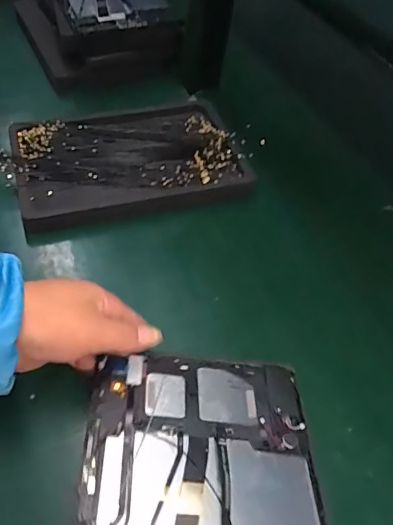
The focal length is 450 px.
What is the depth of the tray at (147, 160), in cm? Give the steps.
Endpoints: (16, 188), (239, 146)
Actual span ≈ 24.9 cm
Apparent span = √((239 - 16)² + (188 - 146)²) = 227 px
Distance = focal length × actual span / apparent span = 450 × 24.9 / 227 = 49.4 cm
